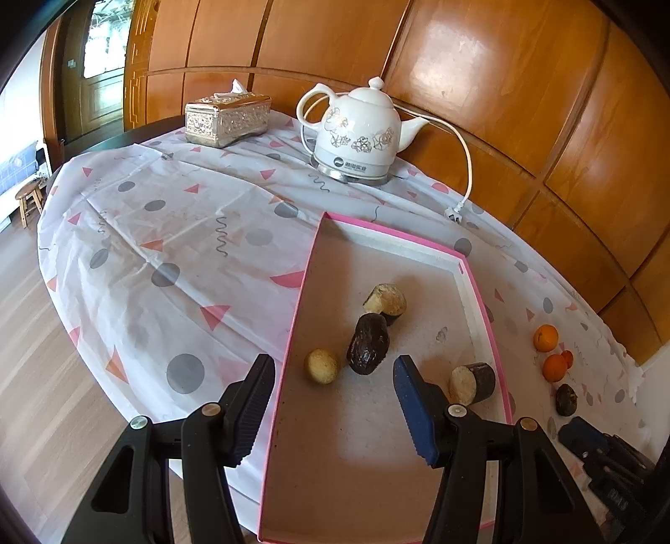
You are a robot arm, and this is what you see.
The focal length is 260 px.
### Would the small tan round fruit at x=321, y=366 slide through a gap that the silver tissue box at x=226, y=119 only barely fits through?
Yes.

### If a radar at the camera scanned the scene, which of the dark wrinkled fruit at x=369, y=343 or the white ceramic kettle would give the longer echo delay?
The white ceramic kettle.

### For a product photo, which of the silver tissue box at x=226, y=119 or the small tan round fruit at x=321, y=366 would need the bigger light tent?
The silver tissue box.

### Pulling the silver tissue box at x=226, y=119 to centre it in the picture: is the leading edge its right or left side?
Right.

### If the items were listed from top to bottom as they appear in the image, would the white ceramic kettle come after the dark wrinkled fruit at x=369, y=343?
No.

